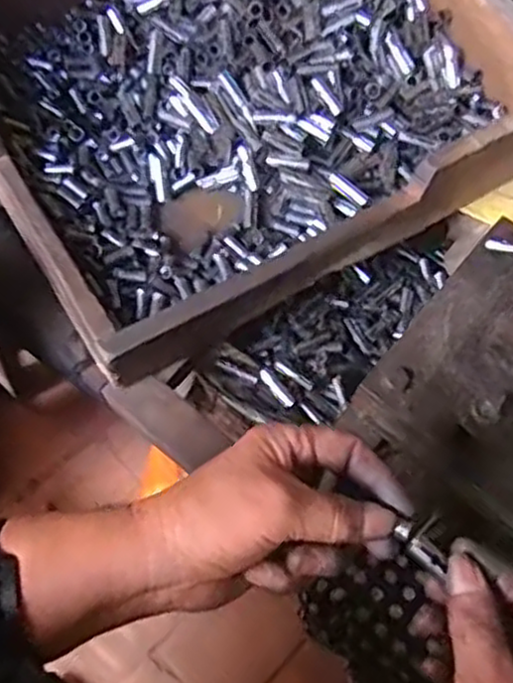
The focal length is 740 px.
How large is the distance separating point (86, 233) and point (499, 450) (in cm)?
34.6

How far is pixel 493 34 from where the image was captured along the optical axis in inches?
23.95

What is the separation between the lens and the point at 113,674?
81.1 centimetres

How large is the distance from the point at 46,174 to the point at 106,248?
8.6cm

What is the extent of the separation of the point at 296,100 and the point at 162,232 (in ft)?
0.543

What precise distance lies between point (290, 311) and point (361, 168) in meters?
0.142

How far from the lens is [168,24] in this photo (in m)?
0.665

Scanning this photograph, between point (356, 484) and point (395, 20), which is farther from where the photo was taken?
point (395, 20)

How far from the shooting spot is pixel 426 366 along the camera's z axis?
536mm

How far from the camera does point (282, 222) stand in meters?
0.625

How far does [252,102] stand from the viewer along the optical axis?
0.637 meters

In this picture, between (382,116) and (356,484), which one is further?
(382,116)

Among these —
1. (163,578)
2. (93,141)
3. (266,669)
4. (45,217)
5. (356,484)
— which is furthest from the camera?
(266,669)

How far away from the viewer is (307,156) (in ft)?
2.078

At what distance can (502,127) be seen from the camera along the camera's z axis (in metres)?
0.576

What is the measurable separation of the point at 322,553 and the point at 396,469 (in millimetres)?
276

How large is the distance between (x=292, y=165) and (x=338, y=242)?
94mm

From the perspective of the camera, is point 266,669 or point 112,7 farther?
point 266,669

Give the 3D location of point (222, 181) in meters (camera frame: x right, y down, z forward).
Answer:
(-0.029, -0.138, 0.628)

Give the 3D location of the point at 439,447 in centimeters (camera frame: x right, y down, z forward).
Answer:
(13.0, 7.5, 52.7)

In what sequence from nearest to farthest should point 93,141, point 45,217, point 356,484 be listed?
point 356,484, point 45,217, point 93,141

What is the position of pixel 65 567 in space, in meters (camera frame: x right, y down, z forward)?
(-0.084, 0.099, 0.331)

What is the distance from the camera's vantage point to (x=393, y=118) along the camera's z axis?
653mm
